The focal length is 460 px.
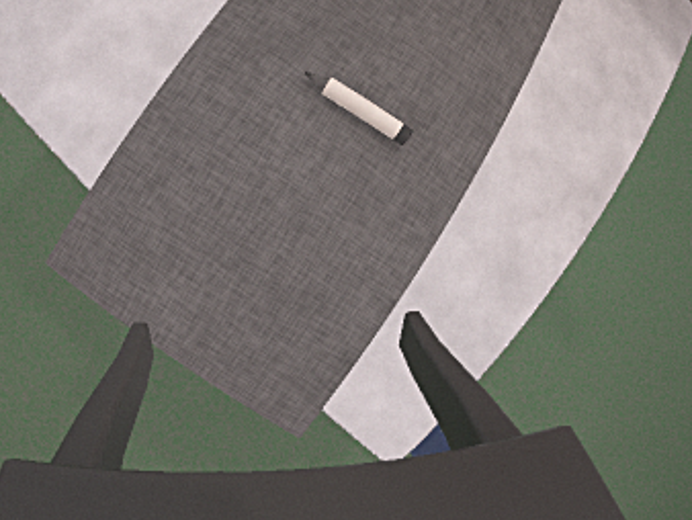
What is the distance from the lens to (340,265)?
426 mm

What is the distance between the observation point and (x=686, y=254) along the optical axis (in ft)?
4.731

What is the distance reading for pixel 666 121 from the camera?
140.1 centimetres

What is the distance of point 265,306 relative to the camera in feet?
1.363

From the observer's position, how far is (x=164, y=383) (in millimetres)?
1129

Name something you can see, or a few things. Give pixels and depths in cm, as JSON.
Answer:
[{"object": "marker", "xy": [361, 107], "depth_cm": 40.5}]

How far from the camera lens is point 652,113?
0.494 m

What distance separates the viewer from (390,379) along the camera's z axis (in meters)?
0.442

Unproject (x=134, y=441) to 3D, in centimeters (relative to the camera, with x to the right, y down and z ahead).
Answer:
(-56.2, 51.6, 112.1)

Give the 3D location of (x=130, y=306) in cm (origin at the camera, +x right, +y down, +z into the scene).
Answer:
(-19.7, 4.5, 39.3)

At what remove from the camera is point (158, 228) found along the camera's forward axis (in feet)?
1.293
